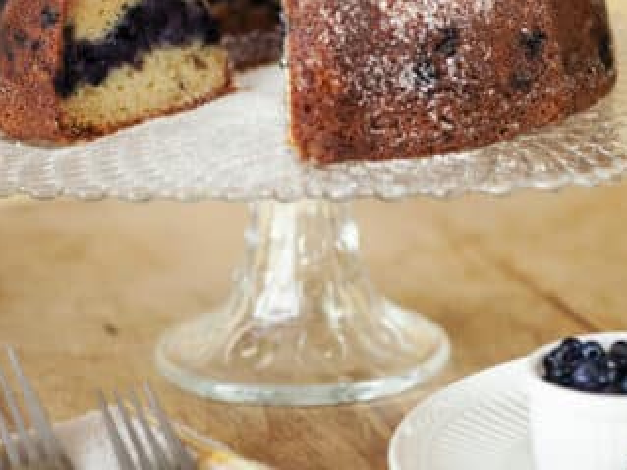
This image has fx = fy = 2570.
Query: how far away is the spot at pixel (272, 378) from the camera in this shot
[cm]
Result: 102.0
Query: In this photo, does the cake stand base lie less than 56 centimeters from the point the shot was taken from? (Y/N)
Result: N
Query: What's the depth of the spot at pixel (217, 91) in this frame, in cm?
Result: 106.9
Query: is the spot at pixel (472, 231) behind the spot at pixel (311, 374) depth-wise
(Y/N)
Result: Y
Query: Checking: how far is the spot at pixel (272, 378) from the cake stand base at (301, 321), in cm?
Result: 4.5
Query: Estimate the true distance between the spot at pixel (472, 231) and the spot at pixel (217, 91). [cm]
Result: 19.1
